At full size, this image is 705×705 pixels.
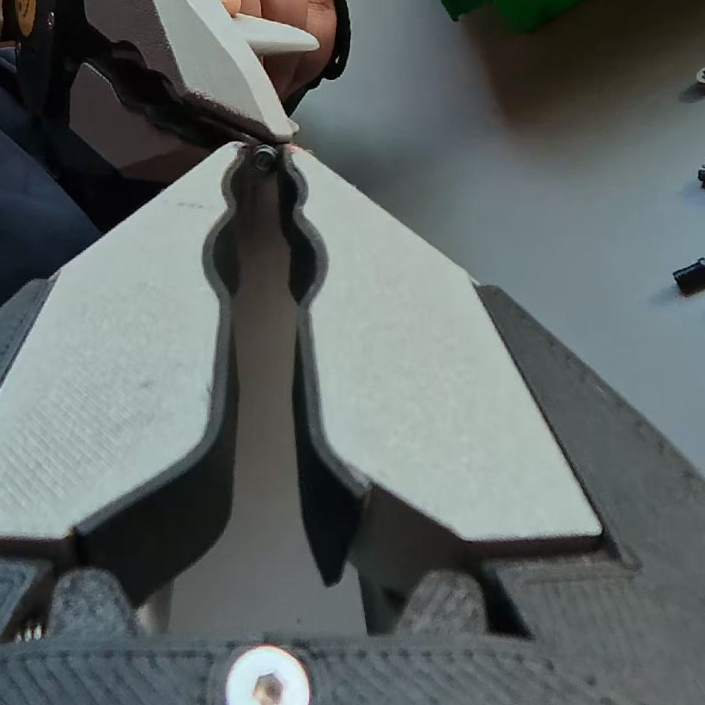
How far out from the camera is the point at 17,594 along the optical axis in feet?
0.201

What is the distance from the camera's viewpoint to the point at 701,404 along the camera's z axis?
187 millimetres

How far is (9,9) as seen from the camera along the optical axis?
8.81 inches

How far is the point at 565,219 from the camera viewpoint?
232 millimetres

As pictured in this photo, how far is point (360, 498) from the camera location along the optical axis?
73mm

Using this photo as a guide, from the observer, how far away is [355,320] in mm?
91

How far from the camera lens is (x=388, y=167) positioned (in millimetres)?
293
